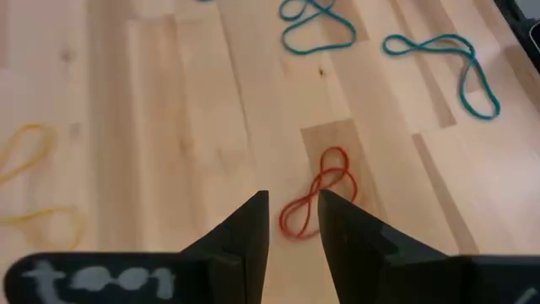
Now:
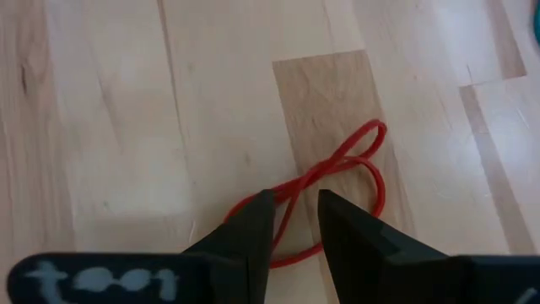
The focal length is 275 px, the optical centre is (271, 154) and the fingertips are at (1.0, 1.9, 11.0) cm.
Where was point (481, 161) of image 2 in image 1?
[429, 180]
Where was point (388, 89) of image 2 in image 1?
[368, 141]
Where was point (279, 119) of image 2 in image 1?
[305, 162]
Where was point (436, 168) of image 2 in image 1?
[399, 184]
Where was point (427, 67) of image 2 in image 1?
[390, 125]
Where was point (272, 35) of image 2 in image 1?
[299, 114]
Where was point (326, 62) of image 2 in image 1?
[330, 127]
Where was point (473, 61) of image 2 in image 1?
[419, 117]
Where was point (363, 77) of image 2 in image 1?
[352, 134]
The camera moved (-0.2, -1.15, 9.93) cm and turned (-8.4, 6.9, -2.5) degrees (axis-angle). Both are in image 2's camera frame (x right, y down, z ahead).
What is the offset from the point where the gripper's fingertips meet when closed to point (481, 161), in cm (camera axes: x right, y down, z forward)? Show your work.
In image 1: (429, 180)
Lens distortion: small
With the camera's turn undone = (429, 180) rotated by (8.4, -6.9, 2.5) degrees = (387, 145)
Disparity in x = 387 − 481 = -94 px
Pixels from centre = 387 − 271 = 116 px
Depth = (focal length × move right − pixels from centre × move ahead) ÷ disparity = (275 × (-0.2) − 116 × 9.93) ÷ (-94) = (-55 − 1151.88) ÷ (-94) = -1206.88 ÷ (-94) = 12.8 cm
Right of the camera = (x − centre x) × depth ÷ focal length = (481 − 271) × 12.8 ÷ 275 = 9.8 cm
Down from the camera = (y − centre y) × depth ÷ focal length = (161 − 154) × 12.8 ÷ 275 = 0.3 cm
Offset = (right, down, depth) − fingertips = (9.8, 0.3, 12.8) − (1.0, 1.9, 11.0) = (8.8, -1.6, 1.8) cm
Would the fingertips close on that exact spot? no
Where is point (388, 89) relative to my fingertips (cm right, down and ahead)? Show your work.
In image 1: (368, 141)
Lens distortion: small
With the camera's turn undone = (368, 141) rotated by (8.4, -6.9, 2.5) degrees = (335, 105)
Disparity in x = 335 − 388 = -53 px
Pixels from centre = 335 − 271 = 64 px
Depth = (focal length × move right − pixels from centre × move ahead) ÷ disparity = (275 × (-0.2) − 64 × 9.93) ÷ (-53) = (-55 − 635.52) ÷ (-53) = -690.52 ÷ (-53) = 13.0 cm
Right of the camera = (x − centre x) × depth ÷ focal length = (388 − 271) × 13.0 ÷ 275 = 5.5 cm
Down from the camera = (y − centre y) × depth ÷ focal length = (89 − 154) × 13.0 ÷ 275 = -3.1 cm
Offset = (right, down, depth) − fingertips = (5.5, -3.1, 13.0) − (1.0, 1.9, 11.0) = (4.5, -5.0, 2.0) cm
Would the fingertips close on that exact spot? no
